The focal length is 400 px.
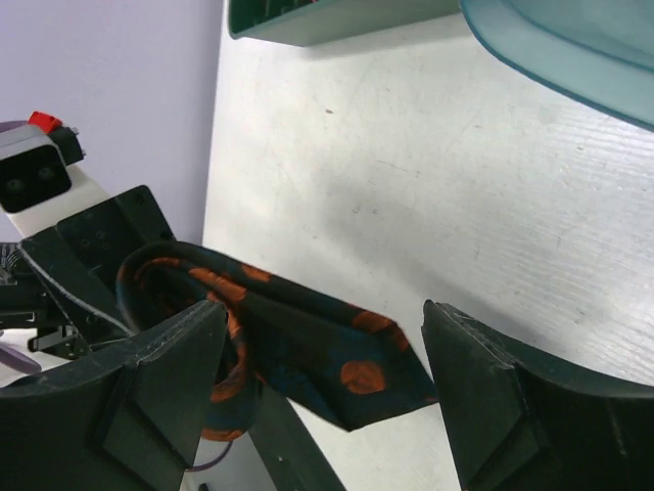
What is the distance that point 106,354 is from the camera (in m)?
0.092

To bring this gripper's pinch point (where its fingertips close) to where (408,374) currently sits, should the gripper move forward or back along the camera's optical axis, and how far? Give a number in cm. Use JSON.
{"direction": "forward", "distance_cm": 3.0}

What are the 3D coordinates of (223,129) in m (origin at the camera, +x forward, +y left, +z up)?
(0.690, 0.175, 0.197)

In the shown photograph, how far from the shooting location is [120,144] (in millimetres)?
711

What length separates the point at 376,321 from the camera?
180 millimetres

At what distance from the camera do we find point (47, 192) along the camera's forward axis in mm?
253

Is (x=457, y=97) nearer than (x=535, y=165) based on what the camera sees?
No

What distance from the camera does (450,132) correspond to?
0.280 meters

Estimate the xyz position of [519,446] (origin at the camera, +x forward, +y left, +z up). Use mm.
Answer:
(82, -40, -42)

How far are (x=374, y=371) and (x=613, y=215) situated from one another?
0.140 meters

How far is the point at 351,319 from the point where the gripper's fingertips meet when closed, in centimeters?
4.0

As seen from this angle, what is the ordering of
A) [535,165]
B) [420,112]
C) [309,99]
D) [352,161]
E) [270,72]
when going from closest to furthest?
[535,165], [420,112], [352,161], [309,99], [270,72]

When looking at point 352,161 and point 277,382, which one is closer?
point 277,382

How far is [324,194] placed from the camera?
42.0cm

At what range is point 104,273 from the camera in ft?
0.806

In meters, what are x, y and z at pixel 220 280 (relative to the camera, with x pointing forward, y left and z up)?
(0.208, 0.054, -0.019)

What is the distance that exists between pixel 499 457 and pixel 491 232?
0.603 ft

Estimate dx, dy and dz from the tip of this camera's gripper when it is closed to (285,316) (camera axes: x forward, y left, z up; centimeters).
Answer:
(4.9, 1.6, -1.7)

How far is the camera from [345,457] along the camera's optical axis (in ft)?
1.290

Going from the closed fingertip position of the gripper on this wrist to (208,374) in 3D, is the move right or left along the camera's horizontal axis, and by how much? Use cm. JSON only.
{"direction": "left", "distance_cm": 3.7}

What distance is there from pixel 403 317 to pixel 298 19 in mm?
250

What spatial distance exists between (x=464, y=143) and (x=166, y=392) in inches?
9.47

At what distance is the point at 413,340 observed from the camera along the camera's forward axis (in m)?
0.313

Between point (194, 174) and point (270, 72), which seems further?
point (194, 174)

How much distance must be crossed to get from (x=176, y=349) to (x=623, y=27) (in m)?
0.241

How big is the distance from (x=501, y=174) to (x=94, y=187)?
10.49 inches

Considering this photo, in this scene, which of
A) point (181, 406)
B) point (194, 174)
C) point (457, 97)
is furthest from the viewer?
point (194, 174)
